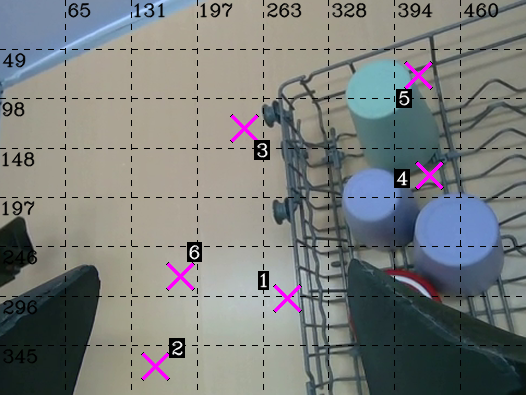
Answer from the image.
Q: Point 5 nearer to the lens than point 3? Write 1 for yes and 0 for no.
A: 1
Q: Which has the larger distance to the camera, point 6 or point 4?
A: Point 6.
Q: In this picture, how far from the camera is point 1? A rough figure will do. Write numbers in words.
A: Five hundred thirty-two millimetres.
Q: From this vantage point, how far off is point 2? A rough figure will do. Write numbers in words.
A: Five hundred eighty-one millimetres.
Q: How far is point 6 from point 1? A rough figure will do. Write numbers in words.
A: One hundred sixty-four millimetres.
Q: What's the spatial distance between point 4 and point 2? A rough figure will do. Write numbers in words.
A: Four hundred thirty-four millimetres.
